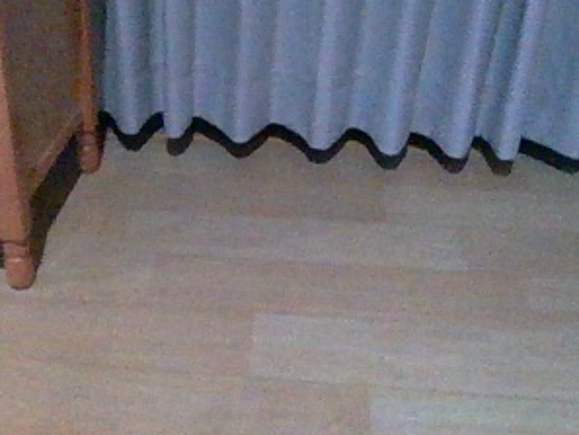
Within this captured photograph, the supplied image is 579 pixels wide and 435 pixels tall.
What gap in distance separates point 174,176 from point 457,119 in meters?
0.472

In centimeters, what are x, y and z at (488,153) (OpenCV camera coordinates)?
(36.0, -11.7, 147.3)

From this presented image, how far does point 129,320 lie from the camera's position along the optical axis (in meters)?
0.979

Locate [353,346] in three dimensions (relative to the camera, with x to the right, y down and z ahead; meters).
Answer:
(0.078, 0.161, 0.976)

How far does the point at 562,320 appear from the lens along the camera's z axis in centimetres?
105.1

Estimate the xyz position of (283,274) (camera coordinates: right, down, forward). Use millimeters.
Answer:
(-10, 80, 1097)

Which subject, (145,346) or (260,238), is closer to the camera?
(145,346)

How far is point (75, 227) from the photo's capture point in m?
1.165

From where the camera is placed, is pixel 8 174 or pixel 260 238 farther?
pixel 260 238

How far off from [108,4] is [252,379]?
0.656 metres

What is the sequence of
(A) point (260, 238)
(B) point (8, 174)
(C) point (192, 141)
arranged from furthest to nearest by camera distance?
(C) point (192, 141), (A) point (260, 238), (B) point (8, 174)

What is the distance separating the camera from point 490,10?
1180 mm

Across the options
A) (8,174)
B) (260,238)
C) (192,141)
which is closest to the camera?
(8,174)

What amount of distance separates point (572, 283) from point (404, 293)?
240mm

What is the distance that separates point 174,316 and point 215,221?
24.5 cm

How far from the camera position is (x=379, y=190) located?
52.03 inches

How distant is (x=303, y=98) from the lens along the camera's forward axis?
1302mm

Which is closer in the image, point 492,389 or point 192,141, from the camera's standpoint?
point 492,389

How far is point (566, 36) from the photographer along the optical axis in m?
1.208

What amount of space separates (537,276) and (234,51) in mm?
571

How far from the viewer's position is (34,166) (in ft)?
3.114

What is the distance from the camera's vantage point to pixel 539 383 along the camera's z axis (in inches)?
37.11

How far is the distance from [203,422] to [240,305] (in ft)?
0.709
